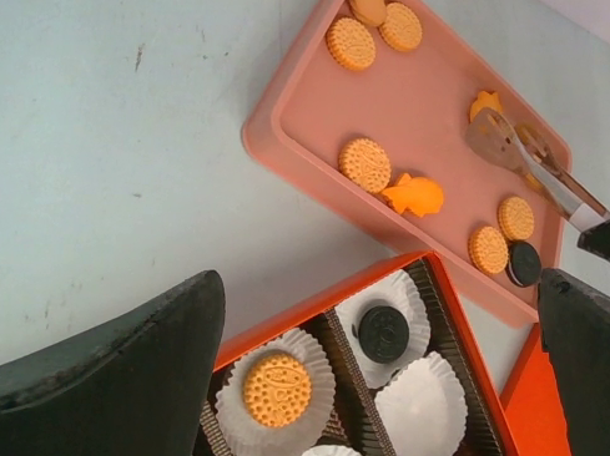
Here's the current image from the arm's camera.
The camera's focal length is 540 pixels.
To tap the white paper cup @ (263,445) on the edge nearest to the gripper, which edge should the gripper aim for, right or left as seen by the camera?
Right.
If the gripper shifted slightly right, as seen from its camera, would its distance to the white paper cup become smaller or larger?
Larger.
